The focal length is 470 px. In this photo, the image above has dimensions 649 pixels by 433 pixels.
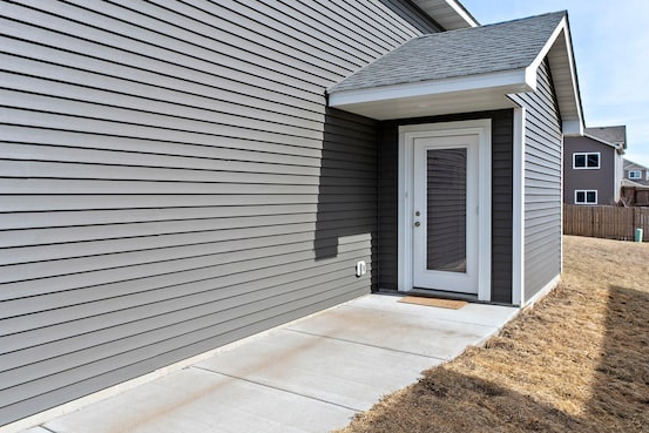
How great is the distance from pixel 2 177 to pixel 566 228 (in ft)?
68.8

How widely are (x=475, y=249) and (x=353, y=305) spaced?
1686mm

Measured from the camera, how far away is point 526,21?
20.4 ft

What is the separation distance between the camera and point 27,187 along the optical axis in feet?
8.51

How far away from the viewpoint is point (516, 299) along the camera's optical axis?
568 cm

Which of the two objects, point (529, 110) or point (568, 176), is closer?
point (529, 110)

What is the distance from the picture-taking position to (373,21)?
20.8 ft

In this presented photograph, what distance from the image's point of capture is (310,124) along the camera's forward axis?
16.8ft

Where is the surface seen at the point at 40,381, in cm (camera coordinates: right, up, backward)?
(-163, -95, -268)

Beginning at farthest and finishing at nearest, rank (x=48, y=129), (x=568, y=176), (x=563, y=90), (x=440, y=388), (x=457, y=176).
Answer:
(x=568, y=176) → (x=563, y=90) → (x=457, y=176) → (x=440, y=388) → (x=48, y=129)

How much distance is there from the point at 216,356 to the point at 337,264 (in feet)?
6.92

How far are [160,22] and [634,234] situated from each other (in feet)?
65.9

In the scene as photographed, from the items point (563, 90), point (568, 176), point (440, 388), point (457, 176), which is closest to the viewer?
point (440, 388)

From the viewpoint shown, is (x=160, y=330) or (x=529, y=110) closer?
(x=160, y=330)

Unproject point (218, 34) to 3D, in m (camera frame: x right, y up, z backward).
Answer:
(-0.88, 1.51, -3.86)

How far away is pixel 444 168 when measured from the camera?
6152 millimetres

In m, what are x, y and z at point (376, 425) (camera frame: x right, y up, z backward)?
(0.29, -1.19, -2.74)

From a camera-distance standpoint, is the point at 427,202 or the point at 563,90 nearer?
the point at 427,202

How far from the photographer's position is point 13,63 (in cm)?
249

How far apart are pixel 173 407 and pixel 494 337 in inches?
121

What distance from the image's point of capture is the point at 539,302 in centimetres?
659

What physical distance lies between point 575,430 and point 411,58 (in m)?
4.47

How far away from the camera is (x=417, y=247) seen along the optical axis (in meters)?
6.35
